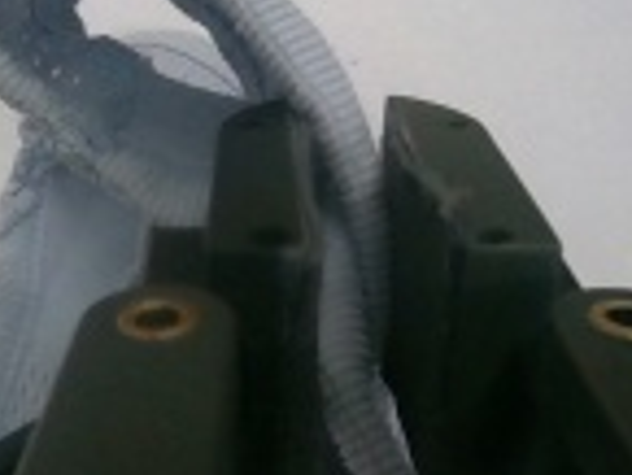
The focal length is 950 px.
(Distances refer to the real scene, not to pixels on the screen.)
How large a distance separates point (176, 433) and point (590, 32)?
285 mm

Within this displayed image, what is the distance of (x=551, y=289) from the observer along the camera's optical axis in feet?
0.288

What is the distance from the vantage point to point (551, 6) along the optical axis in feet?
1.043

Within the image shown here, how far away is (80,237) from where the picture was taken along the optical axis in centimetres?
20.9

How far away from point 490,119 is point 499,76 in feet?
0.058

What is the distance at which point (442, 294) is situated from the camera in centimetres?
9.0

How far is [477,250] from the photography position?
86 millimetres

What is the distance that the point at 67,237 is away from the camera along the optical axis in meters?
0.209

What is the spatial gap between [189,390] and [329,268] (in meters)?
0.040

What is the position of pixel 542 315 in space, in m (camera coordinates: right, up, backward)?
(0.021, -0.007, -0.088)

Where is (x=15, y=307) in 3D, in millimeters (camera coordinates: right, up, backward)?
(-65, -15, -201)

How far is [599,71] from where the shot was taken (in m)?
0.314

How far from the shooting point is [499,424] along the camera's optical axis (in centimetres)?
9.2

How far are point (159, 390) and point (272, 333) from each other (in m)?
0.017

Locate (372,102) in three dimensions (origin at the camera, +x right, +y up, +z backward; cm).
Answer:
(1.6, 3.8, -26.9)

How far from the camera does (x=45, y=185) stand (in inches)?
8.36

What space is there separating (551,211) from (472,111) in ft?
0.123
